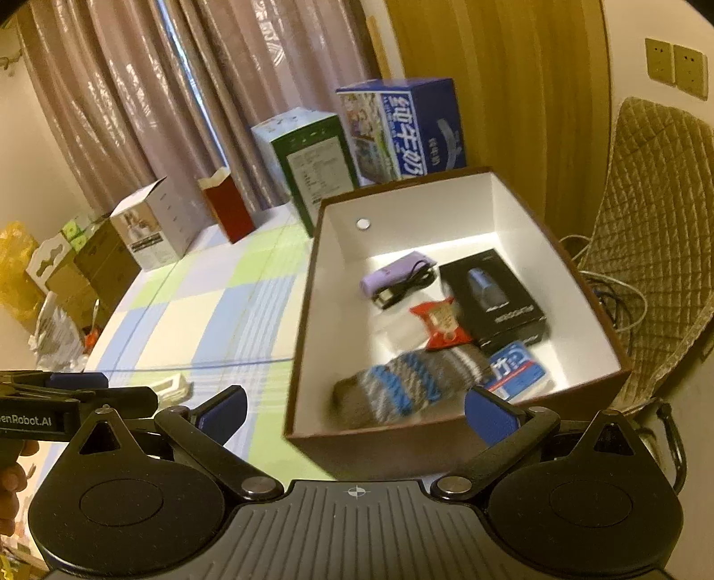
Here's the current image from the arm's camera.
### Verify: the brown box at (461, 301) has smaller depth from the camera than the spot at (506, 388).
no

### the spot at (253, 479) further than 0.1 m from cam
no

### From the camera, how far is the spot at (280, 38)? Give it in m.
1.014 m

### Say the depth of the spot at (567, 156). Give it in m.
0.620 m

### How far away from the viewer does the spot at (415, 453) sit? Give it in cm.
22.7 cm

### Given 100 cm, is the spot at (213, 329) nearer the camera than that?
yes

